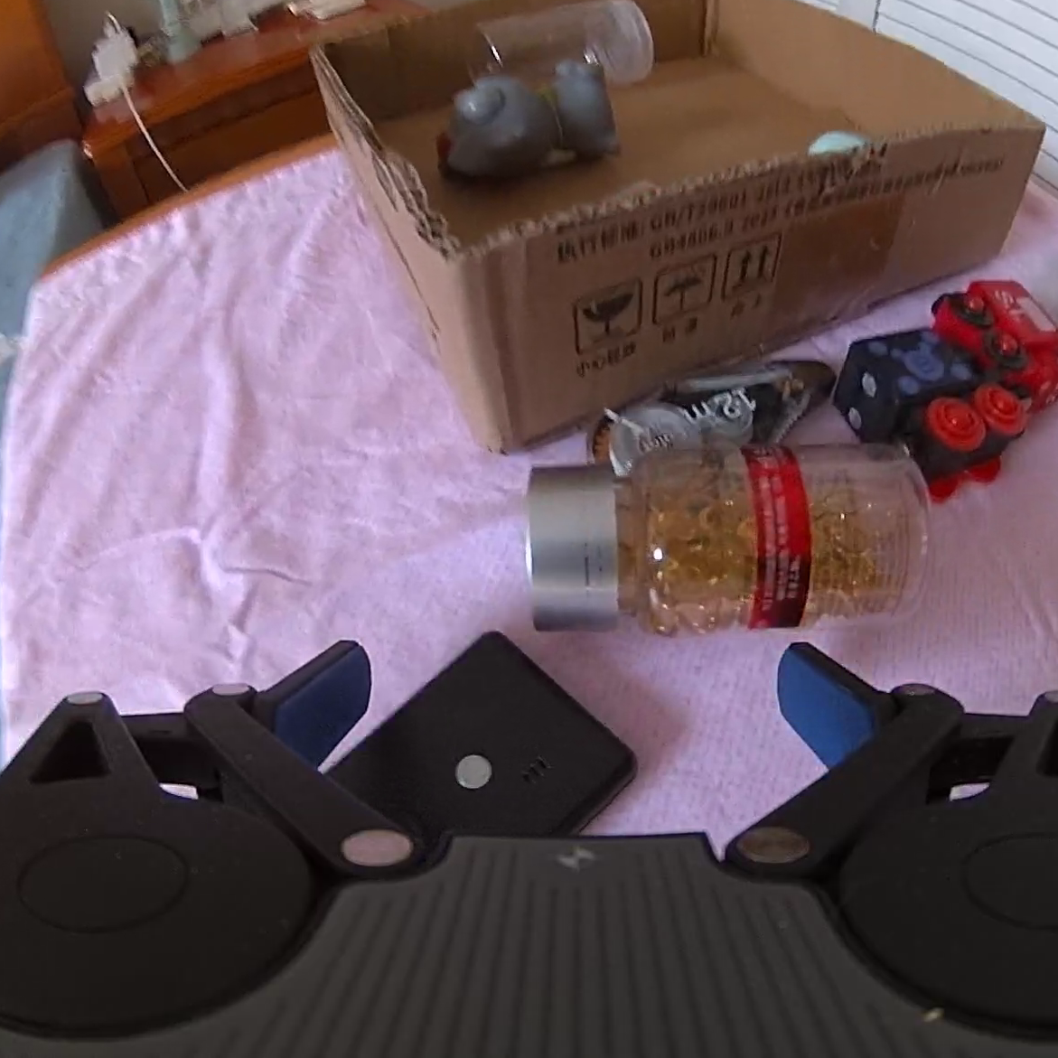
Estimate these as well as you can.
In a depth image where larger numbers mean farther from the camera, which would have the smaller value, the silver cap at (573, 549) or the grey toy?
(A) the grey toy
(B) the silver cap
(B)
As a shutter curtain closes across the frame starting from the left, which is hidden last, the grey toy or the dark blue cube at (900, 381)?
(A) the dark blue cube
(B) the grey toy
(A)
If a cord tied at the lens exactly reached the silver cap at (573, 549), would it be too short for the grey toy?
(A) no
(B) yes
(B)
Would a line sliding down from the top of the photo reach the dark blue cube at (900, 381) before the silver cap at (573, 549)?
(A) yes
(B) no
(A)
